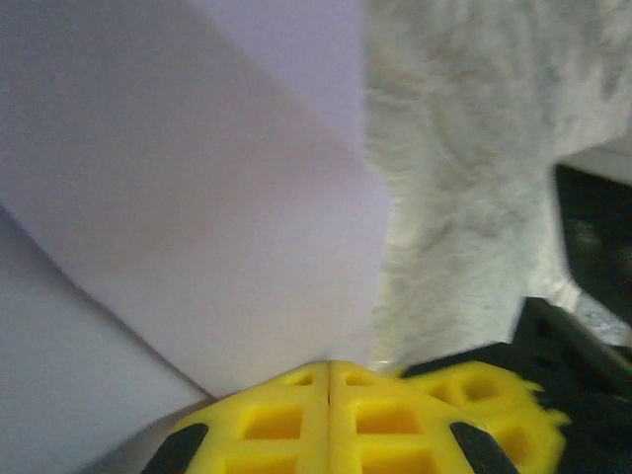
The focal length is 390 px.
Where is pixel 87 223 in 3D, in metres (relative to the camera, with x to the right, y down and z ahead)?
(-0.032, -0.002, 0.053)

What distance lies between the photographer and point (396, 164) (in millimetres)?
108

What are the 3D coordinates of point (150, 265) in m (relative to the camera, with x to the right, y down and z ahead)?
(-0.027, 0.004, 0.062)

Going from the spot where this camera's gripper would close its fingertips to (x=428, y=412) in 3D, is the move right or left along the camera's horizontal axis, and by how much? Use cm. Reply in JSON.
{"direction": "right", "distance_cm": 1.7}

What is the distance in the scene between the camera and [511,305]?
0.814 feet

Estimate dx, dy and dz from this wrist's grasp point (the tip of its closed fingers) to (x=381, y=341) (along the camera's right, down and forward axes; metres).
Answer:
(0.019, -0.001, 0.034)

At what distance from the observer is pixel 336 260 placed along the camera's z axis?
0.098 meters

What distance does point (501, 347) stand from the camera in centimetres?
12.5

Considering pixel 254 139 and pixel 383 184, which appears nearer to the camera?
pixel 254 139

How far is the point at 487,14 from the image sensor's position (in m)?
0.126

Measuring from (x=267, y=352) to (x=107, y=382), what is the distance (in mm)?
34

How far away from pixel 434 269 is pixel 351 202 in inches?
2.43

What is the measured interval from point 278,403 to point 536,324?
0.109 meters

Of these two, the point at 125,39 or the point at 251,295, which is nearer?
the point at 125,39

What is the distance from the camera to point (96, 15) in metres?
0.048

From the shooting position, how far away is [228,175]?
6.8cm

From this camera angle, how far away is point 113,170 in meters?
0.054

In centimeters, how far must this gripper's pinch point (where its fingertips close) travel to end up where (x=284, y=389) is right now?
2.1

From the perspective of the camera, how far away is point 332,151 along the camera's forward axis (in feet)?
0.284

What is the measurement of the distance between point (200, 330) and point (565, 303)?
18.88 inches

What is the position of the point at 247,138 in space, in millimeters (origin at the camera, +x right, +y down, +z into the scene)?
(-13, -18, 69)

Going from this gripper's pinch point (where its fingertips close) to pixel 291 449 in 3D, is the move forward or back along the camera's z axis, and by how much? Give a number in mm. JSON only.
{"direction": "back", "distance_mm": 35}

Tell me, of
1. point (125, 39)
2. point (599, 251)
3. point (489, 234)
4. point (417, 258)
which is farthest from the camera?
point (489, 234)

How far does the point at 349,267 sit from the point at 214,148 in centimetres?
5.1

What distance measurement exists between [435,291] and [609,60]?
275mm

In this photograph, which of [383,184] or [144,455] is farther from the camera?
[383,184]

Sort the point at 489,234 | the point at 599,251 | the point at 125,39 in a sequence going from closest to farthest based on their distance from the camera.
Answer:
the point at 125,39
the point at 599,251
the point at 489,234
